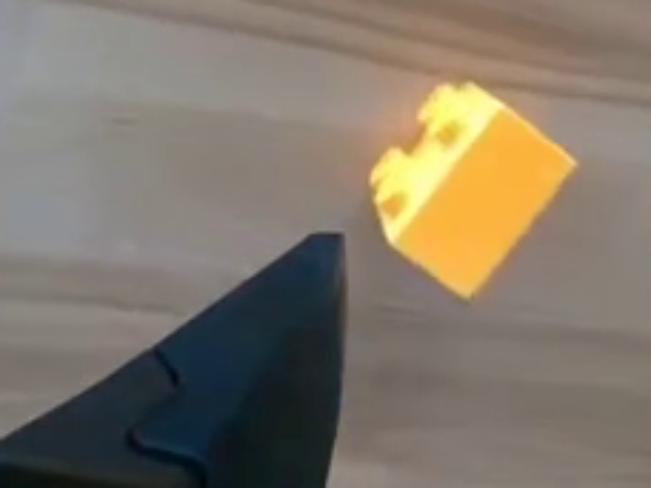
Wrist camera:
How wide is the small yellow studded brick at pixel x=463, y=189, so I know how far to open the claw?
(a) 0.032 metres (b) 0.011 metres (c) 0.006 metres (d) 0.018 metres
(a) 0.032 metres
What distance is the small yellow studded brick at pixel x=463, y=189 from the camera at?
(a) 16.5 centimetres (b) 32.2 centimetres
(a) 16.5 centimetres
